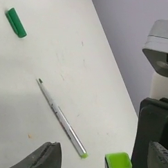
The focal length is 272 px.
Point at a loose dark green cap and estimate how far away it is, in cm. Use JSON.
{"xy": [16, 23], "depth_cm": 37.9}
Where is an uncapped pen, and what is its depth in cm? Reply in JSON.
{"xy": [62, 120], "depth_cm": 39.6}
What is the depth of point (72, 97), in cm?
45.5
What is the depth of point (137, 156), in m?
0.196
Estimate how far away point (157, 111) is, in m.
0.191
